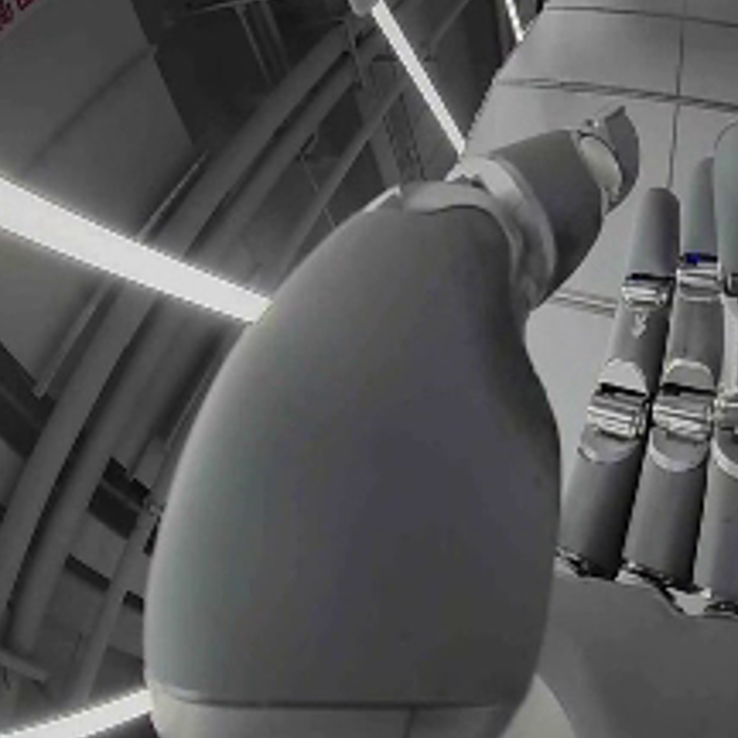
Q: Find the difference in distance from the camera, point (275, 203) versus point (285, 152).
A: Around 0.74 metres
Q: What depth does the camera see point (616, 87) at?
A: Around 1.52 metres
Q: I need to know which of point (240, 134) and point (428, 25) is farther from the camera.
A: Point (428, 25)
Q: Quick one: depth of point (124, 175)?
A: Around 2.19 metres
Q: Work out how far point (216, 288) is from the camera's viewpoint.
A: Around 1.69 metres
